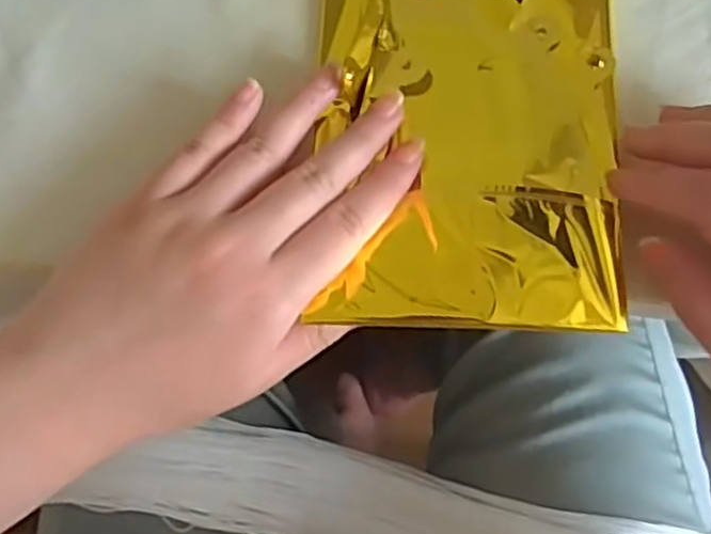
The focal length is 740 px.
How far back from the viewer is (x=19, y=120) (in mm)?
313

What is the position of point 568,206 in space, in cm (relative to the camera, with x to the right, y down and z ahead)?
(8.4, -2.4, 28.6)

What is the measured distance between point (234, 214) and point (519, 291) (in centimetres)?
10.9

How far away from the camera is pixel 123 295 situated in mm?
267

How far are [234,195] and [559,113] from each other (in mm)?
132

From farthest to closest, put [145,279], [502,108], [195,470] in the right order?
[195,470] → [502,108] → [145,279]

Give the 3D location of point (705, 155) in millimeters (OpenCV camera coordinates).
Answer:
(120, -38, 242)

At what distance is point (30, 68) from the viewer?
1.032 ft

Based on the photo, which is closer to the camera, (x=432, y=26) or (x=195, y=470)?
(x=432, y=26)

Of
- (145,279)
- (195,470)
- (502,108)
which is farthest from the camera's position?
(195,470)

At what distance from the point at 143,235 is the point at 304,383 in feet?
2.36

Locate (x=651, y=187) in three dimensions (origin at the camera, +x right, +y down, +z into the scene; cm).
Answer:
(10.5, -2.8, 25.3)

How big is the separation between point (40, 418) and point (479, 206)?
17.3 cm

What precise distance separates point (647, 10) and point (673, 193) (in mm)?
104

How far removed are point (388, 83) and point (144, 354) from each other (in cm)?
13.8

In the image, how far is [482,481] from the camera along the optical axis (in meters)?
0.49

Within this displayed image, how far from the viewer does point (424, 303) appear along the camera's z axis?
0.932 feet

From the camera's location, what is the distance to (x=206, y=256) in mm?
264

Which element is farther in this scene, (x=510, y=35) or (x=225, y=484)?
(x=225, y=484)

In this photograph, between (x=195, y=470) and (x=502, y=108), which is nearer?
(x=502, y=108)

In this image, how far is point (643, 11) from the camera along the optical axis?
301mm

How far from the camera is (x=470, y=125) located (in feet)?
0.97

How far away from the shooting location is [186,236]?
0.885ft
